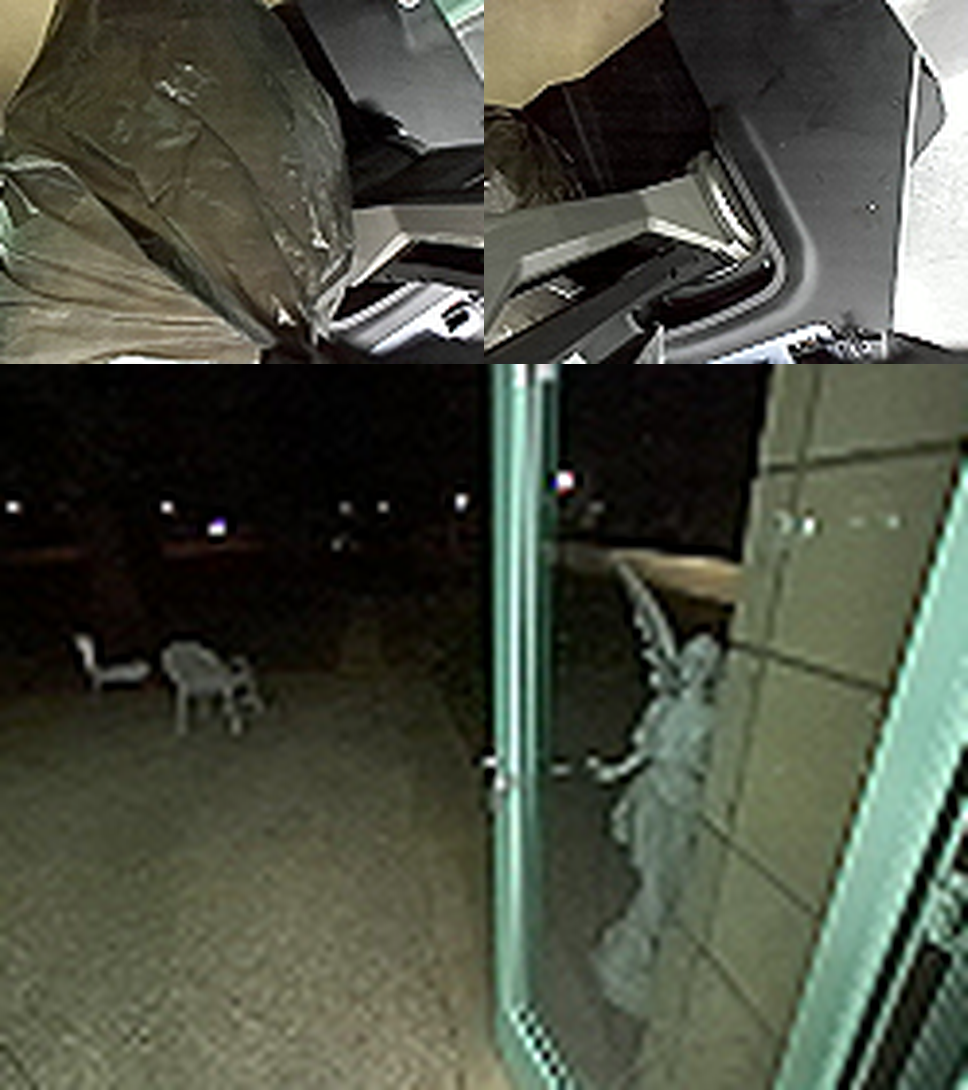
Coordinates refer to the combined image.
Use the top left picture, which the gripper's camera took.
[request] Could you estimate how far the point at x=400, y=21 is from the camera (m)? Use a full sentence.
[reply] In camera coordinates, the point at x=400, y=21 has a depth of 0.551 m.
[request] The point at x=423, y=315 nearer to the lens than the point at x=454, y=56? Reply YES or NO.
[reply] YES
[request] I'd like the distance from the camera to the point at x=400, y=79. In m, please. Use a full sentence.
[reply] Along the camera's viewing axis, the point at x=400, y=79 is 0.531 m out.
[request] For the point at x=474, y=125 and the point at x=338, y=334, whose distance to the camera is larger? Use a full sentence.
[reply] In terms of distance to the camera, between the point at x=474, y=125 and the point at x=338, y=334 the larger belongs to the point at x=474, y=125.
[request] Estimate how far from the lens the point at x=431, y=17 is. In m, please. Use a full sentence.
[reply] Relative to the camera, the point at x=431, y=17 sits at a depth of 0.568 m.
[request] How much is the distance from the point at x=400, y=79 to the point at x=423, y=315 (m)? Use a full sentence.
[reply] Measured point to point, the point at x=400, y=79 and the point at x=423, y=315 are 0.331 m apart.
[request] Based on this photo, what's the distance between the point at x=400, y=21 and the point at x=338, y=334 (m)? Use a full sentence.
[reply] The point at x=338, y=334 lies at a distance from the point at x=400, y=21 of about 0.465 m.
